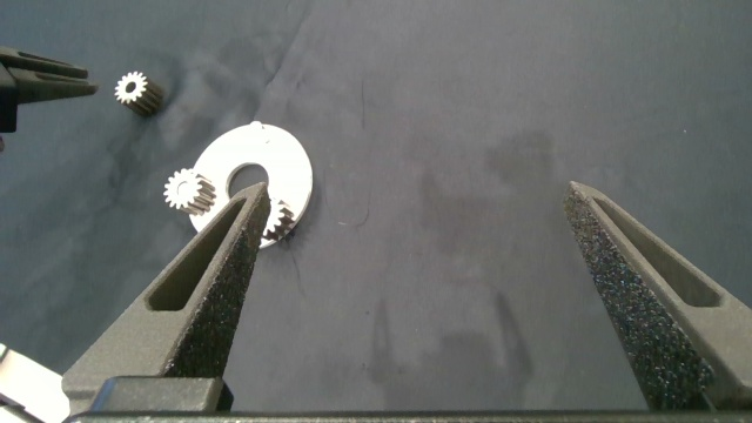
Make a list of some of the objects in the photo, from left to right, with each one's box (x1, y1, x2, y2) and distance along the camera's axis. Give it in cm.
small white gear: [115, 72, 163, 116]; 45.7 cm
small white gear: [164, 169, 216, 215]; 37.9 cm
white ring plate: [190, 121, 313, 231]; 39.8 cm
small white gear: [263, 200, 295, 242]; 37.3 cm

